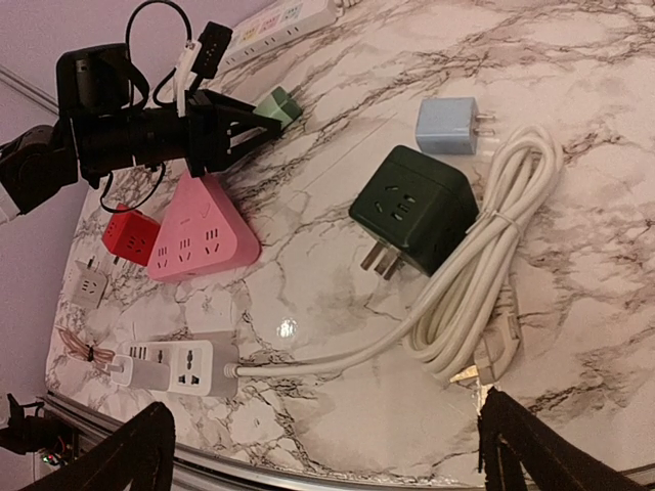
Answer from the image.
Reading the objects left to right like words in a sentence, does the pink triangular power strip @ <206, 237> come before or after the plug @ <448, 128>?
before
Spin the picture half a turn in its own plane. Which side of the plug @ <448, 128> is the pink triangular power strip @ <206, 237> on then, left or right?
right
